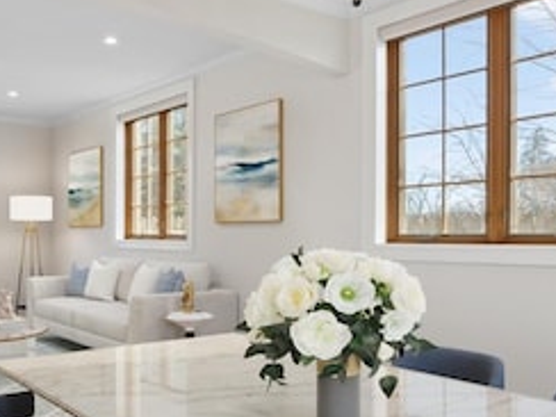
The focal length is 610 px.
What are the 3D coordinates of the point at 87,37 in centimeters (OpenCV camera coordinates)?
(-151, -135, 467)

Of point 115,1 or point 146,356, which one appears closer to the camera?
point 146,356

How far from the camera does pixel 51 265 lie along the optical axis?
769 cm

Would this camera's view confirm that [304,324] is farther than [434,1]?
No

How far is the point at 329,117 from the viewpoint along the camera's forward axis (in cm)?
459

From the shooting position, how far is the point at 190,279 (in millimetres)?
5219

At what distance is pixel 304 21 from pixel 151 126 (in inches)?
105

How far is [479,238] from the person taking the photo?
388 cm

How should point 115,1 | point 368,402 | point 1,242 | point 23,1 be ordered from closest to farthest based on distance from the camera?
point 368,402
point 115,1
point 23,1
point 1,242

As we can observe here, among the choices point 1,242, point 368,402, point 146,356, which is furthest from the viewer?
point 1,242

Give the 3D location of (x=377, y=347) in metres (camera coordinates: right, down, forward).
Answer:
(0.18, 0.28, 1.32)

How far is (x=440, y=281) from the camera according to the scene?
3.98 metres

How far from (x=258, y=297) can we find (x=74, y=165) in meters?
6.47

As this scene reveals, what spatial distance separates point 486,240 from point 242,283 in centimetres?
205

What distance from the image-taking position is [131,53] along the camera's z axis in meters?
5.14

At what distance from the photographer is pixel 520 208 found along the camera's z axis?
12.3 feet

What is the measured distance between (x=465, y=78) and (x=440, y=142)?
388 millimetres

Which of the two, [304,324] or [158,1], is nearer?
[304,324]

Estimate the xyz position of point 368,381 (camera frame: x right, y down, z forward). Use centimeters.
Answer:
(25, 52, 193)

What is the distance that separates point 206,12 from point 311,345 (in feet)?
8.93

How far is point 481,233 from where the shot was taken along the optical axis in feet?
12.8

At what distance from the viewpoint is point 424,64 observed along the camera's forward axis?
4.21m

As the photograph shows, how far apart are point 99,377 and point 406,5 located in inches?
127
